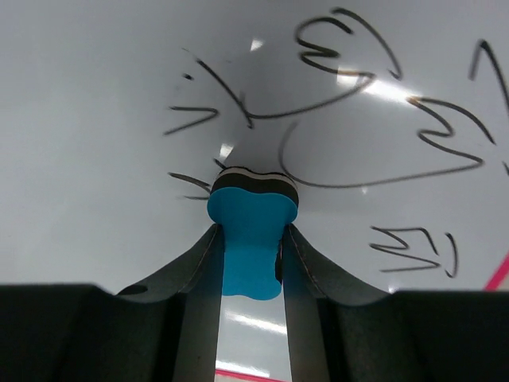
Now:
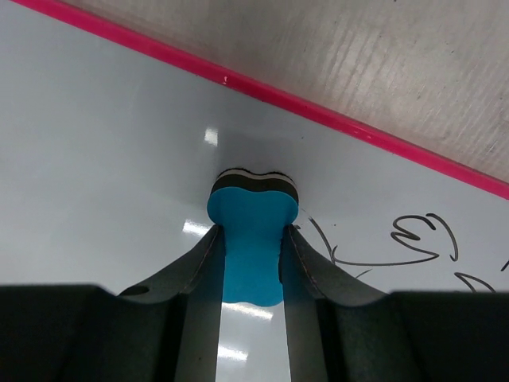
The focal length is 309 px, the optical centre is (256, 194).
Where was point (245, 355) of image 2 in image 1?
hidden
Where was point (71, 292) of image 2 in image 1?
on the gripper
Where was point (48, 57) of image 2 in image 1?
out of view
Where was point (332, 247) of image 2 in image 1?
hidden
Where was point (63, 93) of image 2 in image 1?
out of view
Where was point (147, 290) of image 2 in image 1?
on the gripper
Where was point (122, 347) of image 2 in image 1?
on the gripper
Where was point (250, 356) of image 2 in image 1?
hidden
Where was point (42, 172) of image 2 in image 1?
out of view
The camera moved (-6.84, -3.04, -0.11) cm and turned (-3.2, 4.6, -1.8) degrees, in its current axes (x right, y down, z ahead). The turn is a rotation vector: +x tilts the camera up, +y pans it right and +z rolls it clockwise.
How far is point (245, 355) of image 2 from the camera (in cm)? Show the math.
In image 1: hidden, so can't triangulate
Estimated depth ≈ 22.7 cm
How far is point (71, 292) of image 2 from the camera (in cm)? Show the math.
In image 1: it moves with the camera, so can't triangulate
Estimated depth ≈ 3.3 cm
